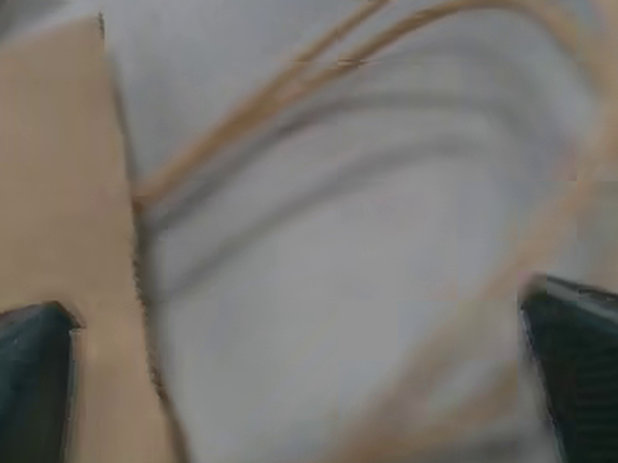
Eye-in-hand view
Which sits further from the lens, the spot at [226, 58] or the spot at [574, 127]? The spot at [226, 58].
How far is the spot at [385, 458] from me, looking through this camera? 11.5 cm.
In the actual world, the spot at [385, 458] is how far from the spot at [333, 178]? 5.7 cm.
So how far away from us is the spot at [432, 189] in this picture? 13.7 cm.
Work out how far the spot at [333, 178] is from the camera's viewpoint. 14.8 cm.
